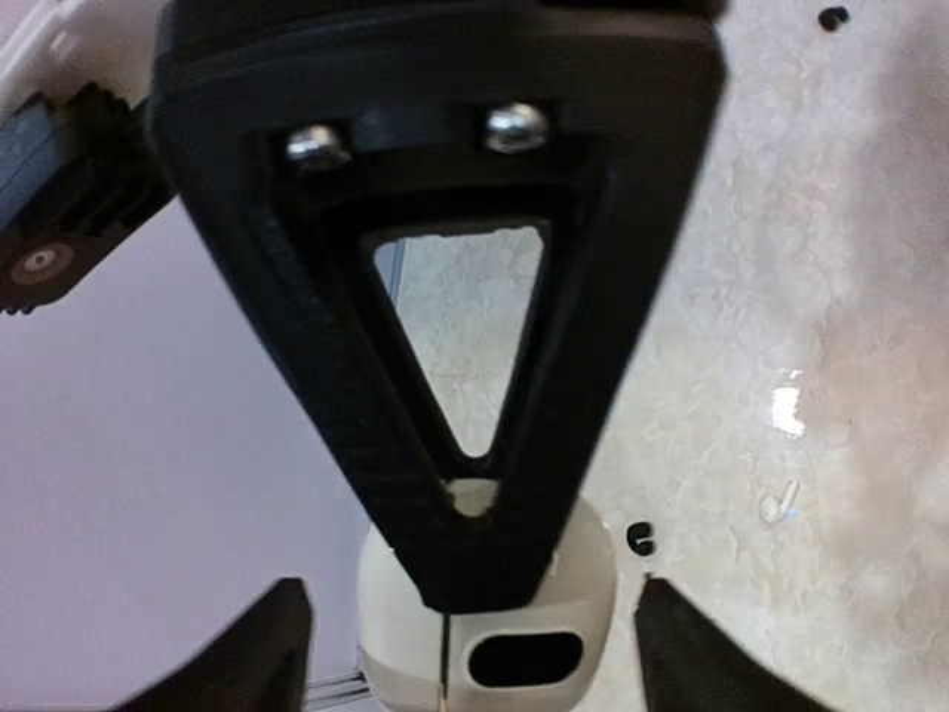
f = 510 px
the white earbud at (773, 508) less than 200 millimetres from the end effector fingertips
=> No
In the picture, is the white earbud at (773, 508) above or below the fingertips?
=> Above
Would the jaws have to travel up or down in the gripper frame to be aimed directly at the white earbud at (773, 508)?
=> Down
